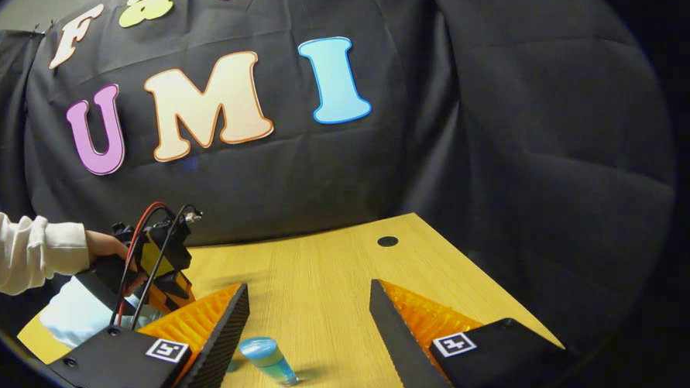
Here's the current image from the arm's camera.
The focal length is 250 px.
Checking: how far is the point at (302, 287) from my camera right now, in centimetres? Answer: 50
Checking: how far is the small blue-capped bottle near (270, 359) from my camera right now, in centimetres? Answer: 21
Checking: how far is the point at (175, 173) from my camera right now, in centimetres? Answer: 60
Checking: how far is the point at (203, 71) from my camera right now, in centimetres? Answer: 55
Checking: how far is the point at (331, 8) from my camera right now, in centimetres? Answer: 57
Checking: how far is the point at (384, 221) from my camera right now, in centimetres? Answer: 76
What's the distance from my viewpoint to the point at (496, 249), in centimetres? Answer: 74
